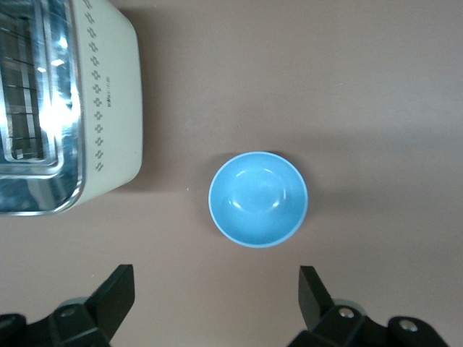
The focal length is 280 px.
Where would you grab the toaster at (71, 110), its right or left side, to pull it out toward the nearest side edge of the image?
left
Which side of the toaster at (71, 110) do I put my fingers on to slide it closer to the gripper, right or left, in the camera view?
left
